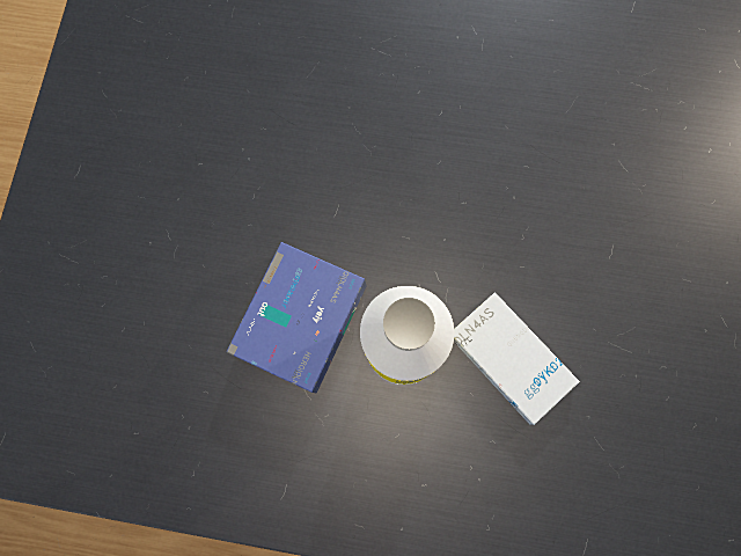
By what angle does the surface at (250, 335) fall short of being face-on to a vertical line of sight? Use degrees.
0
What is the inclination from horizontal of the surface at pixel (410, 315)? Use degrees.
0
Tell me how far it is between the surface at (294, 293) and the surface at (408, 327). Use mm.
149
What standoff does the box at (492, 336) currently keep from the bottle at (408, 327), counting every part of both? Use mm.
7
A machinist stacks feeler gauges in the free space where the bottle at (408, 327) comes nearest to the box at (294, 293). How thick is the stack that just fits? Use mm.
18
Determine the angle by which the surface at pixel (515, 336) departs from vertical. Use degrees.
90
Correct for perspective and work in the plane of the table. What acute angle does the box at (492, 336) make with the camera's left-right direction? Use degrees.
49
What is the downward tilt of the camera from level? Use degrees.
78
